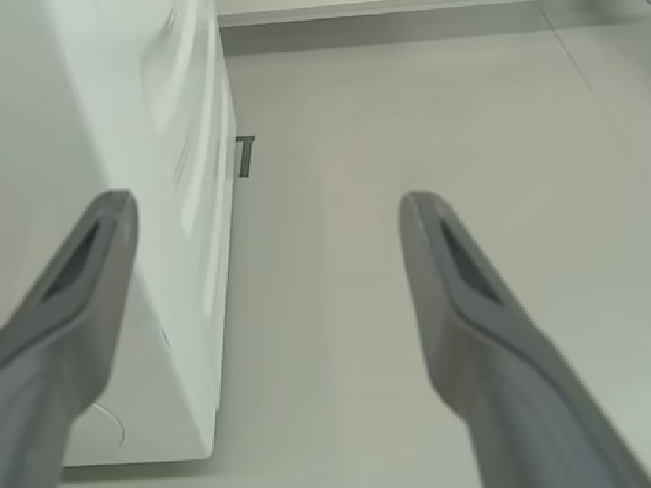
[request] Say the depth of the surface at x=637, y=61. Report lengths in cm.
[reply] It's 89.9 centimeters away.
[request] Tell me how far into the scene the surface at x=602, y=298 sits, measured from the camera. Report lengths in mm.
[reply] Roughly 621 millimeters.
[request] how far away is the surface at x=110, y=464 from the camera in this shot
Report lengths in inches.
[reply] 19.2 inches, roughly.
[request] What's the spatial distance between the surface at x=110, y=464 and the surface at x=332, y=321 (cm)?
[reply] Estimated: 22.8 centimeters.
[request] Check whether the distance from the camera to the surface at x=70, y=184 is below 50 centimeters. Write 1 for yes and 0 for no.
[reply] 1
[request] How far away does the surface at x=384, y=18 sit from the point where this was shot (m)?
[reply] Roughly 1.042 meters.
